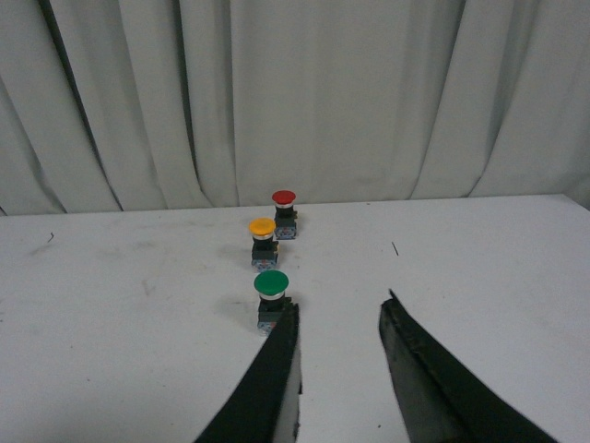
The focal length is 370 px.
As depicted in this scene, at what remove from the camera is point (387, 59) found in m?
0.558

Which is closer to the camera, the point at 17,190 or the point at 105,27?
the point at 105,27

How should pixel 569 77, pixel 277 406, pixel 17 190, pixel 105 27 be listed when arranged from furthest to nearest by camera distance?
pixel 17 190 → pixel 569 77 → pixel 105 27 → pixel 277 406

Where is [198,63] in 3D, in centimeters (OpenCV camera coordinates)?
(-14.5, -24.3, 54.6)

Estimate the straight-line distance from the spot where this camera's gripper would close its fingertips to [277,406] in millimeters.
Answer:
37

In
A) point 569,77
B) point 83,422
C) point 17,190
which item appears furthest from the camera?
point 17,190

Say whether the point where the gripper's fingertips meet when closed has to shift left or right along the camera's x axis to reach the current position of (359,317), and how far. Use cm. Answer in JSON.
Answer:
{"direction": "right", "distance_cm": 7.1}

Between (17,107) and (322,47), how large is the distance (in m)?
0.487

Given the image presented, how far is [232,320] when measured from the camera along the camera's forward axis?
1.502ft

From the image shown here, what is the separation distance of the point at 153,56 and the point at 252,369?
0.570 m

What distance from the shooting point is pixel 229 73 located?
1.865 feet

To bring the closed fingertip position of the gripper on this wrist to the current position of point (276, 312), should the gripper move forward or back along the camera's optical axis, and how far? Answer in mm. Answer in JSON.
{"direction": "forward", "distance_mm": 309}

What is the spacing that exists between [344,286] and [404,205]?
269 mm

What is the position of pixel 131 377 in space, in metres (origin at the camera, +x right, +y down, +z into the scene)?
(-0.177, 0.163, 0.392)

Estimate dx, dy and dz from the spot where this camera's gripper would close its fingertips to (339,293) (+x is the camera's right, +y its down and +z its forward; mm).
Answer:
(52, 69, 396)

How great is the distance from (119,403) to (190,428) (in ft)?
0.272

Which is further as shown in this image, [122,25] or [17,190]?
[17,190]

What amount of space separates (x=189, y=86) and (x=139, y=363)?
0.405 meters

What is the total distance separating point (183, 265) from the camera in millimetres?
559

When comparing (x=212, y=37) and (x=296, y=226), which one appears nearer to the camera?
(x=212, y=37)

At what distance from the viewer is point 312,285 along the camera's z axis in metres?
0.512

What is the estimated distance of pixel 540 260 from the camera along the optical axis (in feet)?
1.798

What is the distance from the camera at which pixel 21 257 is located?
59.1 cm

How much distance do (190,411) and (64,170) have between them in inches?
19.93

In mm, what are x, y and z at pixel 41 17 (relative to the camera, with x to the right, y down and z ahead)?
(-361, -295, 516)

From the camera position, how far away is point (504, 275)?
521 millimetres

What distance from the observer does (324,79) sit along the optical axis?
571 millimetres
